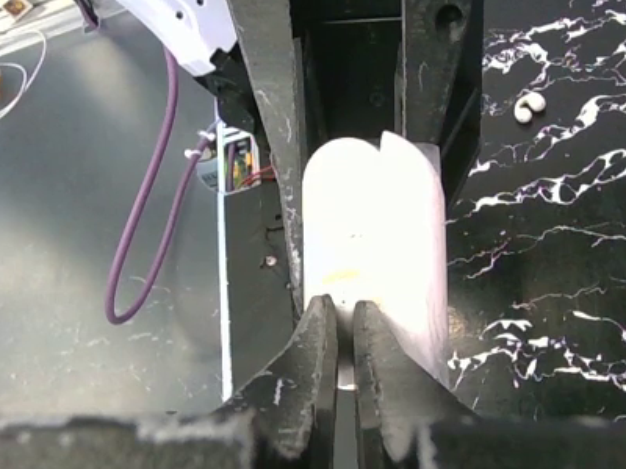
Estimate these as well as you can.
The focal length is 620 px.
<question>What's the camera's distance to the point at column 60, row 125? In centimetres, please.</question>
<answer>~72.8 cm</answer>
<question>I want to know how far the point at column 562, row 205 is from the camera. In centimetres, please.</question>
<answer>~48.1 cm</answer>
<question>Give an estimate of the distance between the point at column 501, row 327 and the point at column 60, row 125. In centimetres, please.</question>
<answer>~54.9 cm</answer>
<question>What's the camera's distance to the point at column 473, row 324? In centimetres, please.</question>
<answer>~47.1 cm</answer>
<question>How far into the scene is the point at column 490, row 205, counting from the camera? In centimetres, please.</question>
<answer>~50.3 cm</answer>
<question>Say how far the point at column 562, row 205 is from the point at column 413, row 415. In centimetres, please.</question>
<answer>~44.7 cm</answer>
